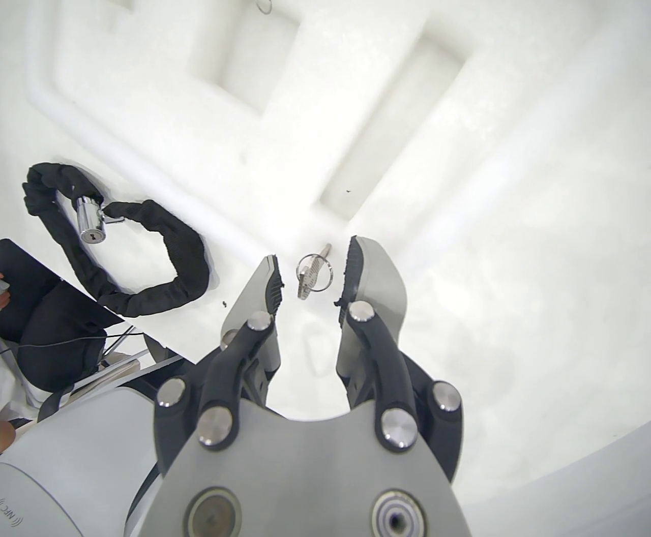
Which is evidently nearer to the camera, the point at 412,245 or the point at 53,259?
the point at 412,245

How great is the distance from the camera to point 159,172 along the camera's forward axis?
15.7 centimetres

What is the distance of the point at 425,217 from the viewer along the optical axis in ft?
0.41

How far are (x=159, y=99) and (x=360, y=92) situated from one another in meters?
0.12

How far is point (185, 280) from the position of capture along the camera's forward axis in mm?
214

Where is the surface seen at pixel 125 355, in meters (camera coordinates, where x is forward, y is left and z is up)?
(1.006, 0.824, -0.410)

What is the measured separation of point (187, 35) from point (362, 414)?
188 mm

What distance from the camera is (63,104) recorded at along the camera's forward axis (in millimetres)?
154

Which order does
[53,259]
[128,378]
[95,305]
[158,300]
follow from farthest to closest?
1. [95,305]
2. [128,378]
3. [53,259]
4. [158,300]

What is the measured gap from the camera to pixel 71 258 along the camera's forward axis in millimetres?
268

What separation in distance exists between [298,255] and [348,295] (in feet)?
0.20

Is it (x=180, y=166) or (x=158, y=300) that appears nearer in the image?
(x=180, y=166)

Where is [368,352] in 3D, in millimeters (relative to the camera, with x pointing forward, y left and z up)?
(74, -16, -29)

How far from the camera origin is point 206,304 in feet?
0.85

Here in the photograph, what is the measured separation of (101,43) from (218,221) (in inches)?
5.12

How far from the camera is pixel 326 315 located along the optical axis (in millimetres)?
216

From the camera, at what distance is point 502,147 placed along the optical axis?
0.10m
